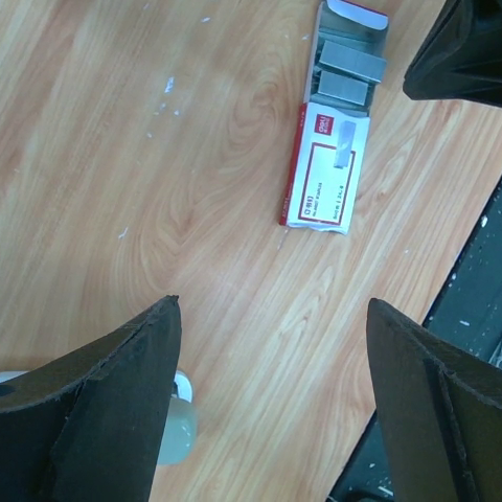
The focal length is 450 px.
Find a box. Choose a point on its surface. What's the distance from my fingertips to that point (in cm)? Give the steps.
Where the fingertips would meet: pixel (272, 308), depth ≈ 14.9 cm
Box: pixel (347, 63), depth ≈ 24.4 cm
Ahead = object depth − fingertip depth = 24.4 − 14.9 = 9.5 cm
Right of the fingertips ≈ 4.0 cm
Down from the fingertips ≈ -12.1 cm
Distance = √(ahead² + right² + down²) = √(9.5² + 4.0² + (-12.1)²) = 15.9 cm
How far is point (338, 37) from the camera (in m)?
0.244
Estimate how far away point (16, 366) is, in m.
0.233
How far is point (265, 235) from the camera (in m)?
0.260
